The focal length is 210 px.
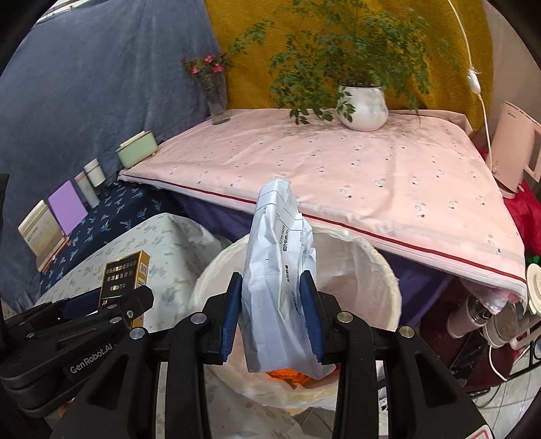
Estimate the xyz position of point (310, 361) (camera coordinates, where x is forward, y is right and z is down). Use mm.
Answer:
(99, 22, 76)

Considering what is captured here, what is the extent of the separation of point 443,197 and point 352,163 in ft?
0.64

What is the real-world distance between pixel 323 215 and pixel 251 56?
0.93 m

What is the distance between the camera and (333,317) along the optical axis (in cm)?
7.7

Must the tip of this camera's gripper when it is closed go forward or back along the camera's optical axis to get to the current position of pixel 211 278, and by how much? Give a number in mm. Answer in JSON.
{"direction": "forward", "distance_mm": 144}

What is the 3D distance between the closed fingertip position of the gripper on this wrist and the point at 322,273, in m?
0.24

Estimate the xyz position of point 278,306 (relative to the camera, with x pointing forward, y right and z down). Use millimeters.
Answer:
(100, 3, 39)

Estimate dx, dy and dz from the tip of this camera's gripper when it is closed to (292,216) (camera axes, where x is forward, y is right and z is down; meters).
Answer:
(0.010, 0.012, -0.044)

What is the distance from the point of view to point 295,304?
107 mm

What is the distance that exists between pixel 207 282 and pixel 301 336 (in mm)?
194

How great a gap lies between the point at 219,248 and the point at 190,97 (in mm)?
942

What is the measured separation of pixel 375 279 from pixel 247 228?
1.770ft

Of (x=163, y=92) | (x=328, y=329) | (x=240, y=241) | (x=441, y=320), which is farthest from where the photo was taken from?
(x=163, y=92)

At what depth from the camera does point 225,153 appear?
58.1 centimetres

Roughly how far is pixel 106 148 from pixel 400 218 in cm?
117.0

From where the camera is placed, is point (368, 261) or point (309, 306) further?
point (368, 261)

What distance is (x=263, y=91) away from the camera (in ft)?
3.01

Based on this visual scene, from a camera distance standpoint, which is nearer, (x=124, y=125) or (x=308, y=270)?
(x=308, y=270)

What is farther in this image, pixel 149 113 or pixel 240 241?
pixel 149 113

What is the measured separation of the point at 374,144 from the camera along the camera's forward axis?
0.45 metres

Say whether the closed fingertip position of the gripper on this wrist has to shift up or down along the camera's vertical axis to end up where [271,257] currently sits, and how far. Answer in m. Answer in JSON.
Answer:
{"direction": "up", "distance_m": 0.021}

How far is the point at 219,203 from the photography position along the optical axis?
1.359ft

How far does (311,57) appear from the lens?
465 mm

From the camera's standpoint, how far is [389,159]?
0.38 meters

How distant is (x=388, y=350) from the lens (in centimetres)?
6.1

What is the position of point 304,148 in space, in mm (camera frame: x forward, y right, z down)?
(488, 80, -194)

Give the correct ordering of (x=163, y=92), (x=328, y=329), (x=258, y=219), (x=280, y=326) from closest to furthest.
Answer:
(x=328, y=329), (x=280, y=326), (x=258, y=219), (x=163, y=92)
